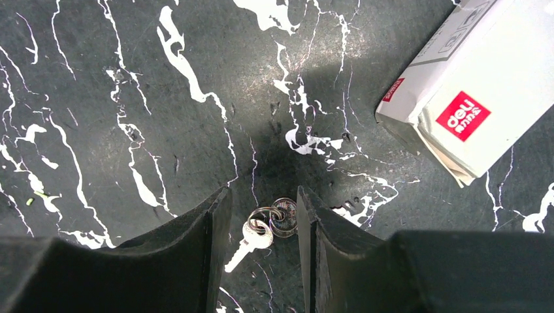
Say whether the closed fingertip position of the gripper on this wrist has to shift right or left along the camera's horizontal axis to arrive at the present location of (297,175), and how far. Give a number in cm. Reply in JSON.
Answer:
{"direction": "right", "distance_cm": 1.9}

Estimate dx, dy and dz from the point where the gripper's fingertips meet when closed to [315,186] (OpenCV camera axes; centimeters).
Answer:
(3.0, -0.2, 1.4)

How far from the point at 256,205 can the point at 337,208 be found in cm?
4.8

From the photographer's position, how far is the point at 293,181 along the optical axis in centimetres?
16.4

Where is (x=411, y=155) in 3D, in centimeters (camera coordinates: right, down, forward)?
(7.3, -0.2, 15.3)

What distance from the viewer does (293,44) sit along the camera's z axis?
0.146 m

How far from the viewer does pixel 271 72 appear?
151mm

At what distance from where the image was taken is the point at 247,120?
0.519 ft

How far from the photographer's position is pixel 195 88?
0.157 metres

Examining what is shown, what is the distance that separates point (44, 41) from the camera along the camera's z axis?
16.0 cm

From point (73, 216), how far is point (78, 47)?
107mm

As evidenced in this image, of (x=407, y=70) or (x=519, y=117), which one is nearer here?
(x=519, y=117)

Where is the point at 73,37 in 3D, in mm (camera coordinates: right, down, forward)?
(-115, -69, 157)

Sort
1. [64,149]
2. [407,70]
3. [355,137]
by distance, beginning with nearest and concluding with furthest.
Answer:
[407,70]
[355,137]
[64,149]

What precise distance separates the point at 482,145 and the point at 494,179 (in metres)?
0.075

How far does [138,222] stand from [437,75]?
18.2cm

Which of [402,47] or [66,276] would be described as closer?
[66,276]

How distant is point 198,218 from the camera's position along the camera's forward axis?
0.097 metres

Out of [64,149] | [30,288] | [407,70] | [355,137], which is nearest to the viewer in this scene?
[30,288]

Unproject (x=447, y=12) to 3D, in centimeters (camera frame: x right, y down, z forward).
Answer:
(8.2, -7.1, 13.5)

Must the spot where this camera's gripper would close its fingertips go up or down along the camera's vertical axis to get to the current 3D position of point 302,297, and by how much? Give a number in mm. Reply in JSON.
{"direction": "down", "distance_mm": 72}

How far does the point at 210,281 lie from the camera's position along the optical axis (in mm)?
97

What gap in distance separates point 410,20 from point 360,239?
0.117 meters

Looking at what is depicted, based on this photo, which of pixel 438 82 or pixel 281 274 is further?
pixel 281 274

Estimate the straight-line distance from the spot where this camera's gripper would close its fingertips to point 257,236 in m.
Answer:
0.039

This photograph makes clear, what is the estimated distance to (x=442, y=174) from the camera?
6.07 inches

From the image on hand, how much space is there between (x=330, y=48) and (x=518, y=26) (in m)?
0.076
